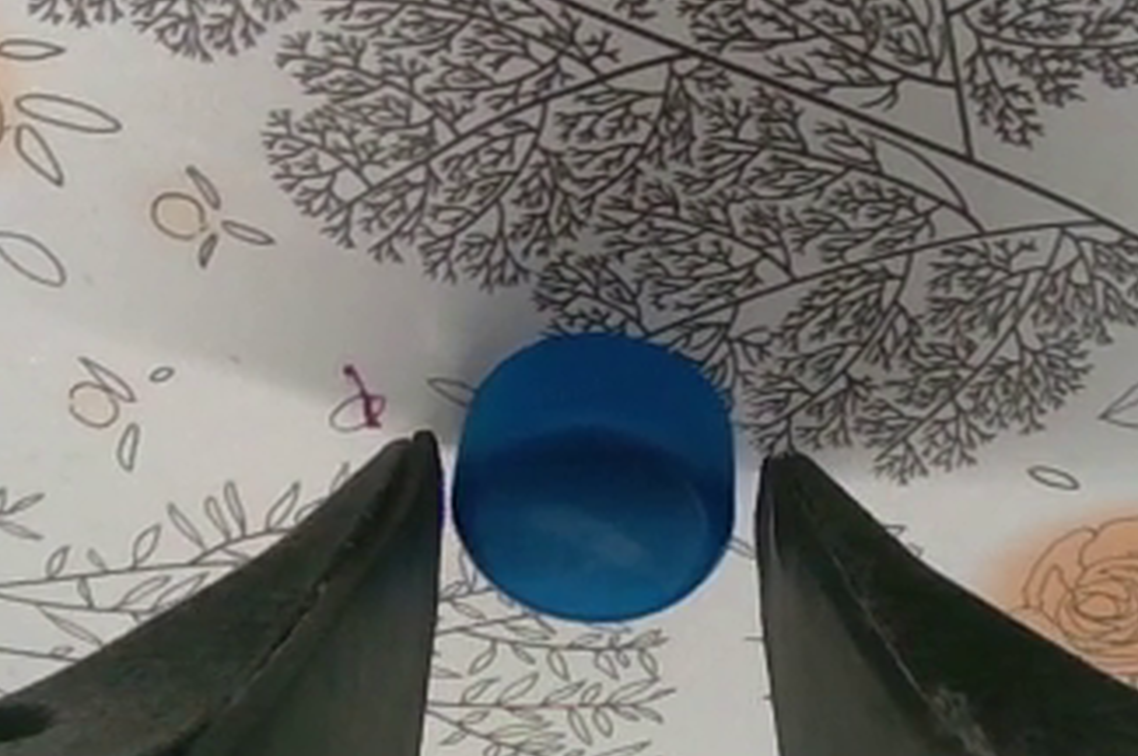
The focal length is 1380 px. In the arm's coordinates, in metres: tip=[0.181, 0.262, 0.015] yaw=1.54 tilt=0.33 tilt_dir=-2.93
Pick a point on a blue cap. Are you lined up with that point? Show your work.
Blue cap: at (593, 474)
Going straight down, the gripper lands at: (596, 475)
Error right in the image ≈ 0.002 m
Error up in the image ≈ 0.009 m
Image right, in the arm's axes = (cos(yaw), sin(yaw)) = (cos(1.54), sin(1.54)) = (0.031, 1.000)
Image up, in the arm's axes = (-sin(yaw), cos(yaw)) = (-1.000, 0.031)
Move = error right * image right + error up * image up = 0.002 * (0.031, 1.000) + 0.009 * (-1.000, 0.031) = (-0.009, 0.002) m
New position = tip + move = (0.181, 0.262) + (-0.009, 0.002) = (0.172, 0.264) m
Distance to move = sqrt((-0.009)^2 + 0.002^2) = 0.009 m
Lined up (within 0.02 m)? 0.009 < 0.02, so yes
